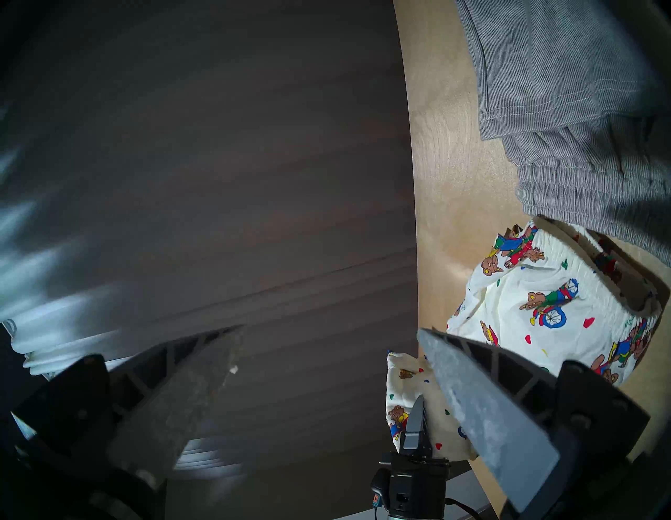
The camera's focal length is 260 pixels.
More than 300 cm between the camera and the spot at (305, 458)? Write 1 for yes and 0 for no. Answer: 0
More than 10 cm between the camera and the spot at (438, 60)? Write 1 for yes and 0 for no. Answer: 1
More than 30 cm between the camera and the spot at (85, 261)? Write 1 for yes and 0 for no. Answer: 1
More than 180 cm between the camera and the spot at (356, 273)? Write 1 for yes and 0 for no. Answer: 0
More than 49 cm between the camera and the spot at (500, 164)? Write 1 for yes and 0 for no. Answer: 0
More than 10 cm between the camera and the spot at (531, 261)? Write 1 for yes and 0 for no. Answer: 1
